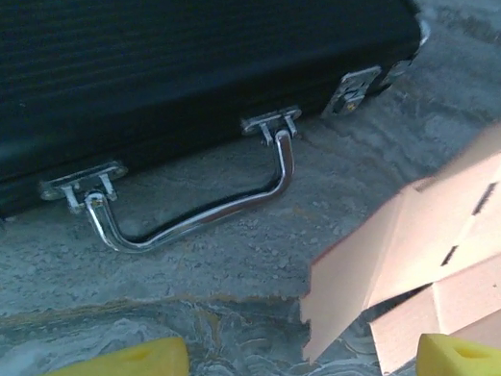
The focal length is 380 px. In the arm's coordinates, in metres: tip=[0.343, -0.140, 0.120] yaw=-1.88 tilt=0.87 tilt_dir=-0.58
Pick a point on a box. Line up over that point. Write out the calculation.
Box: pixel (492, 244)
Going straight down, the gripper lands at: (237, 361)
Gap right in the image ≈ 0.123 m
Gap up in the image ≈ 0.057 m
Image right, in the arm's axes = (cos(yaw), sin(yaw)) = (cos(-1.88), sin(-1.88)) = (-0.304, -0.953)
Image up, in the arm's axes = (-sin(yaw), cos(yaw)) = (0.953, -0.304)
Move = gap right × image right + gap up × image up = 0.123 × (-0.304, -0.953) + 0.057 × (0.953, -0.304) = (0.017, -0.135) m
Goal = tip + move = (0.343, -0.140) + (0.017, -0.135) = (0.360, -0.275) m
Distance to move = √(0.017² + (-0.135)²) = 0.136 m
Lined up before the move (within 0.02 m)? 0.136 ≥ 0.02, so no
